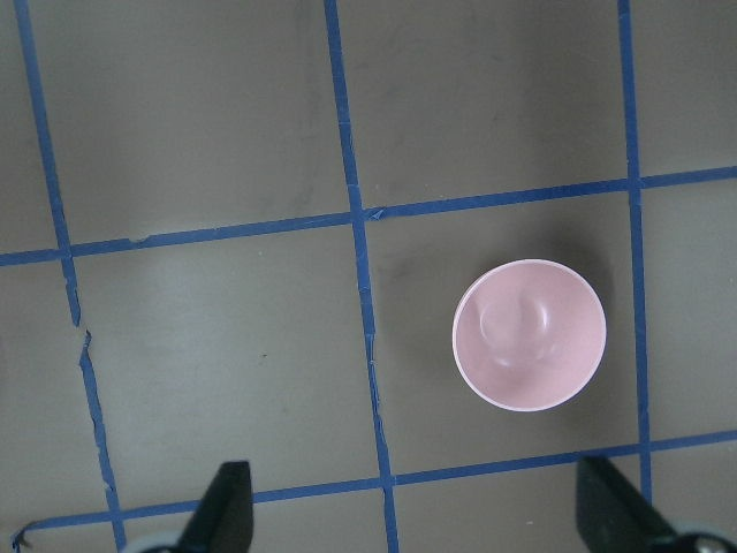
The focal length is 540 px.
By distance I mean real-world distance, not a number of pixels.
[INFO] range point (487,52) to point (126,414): 43.2 cm
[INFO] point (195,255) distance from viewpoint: 44.8 cm
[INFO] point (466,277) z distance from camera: 46.1 cm
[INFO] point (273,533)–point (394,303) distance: 23.8 cm
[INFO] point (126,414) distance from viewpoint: 46.5 cm
